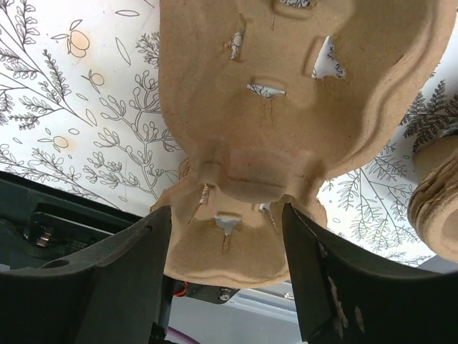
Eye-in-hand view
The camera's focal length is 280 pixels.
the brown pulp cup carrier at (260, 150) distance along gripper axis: 15 millimetres
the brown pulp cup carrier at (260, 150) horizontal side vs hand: right
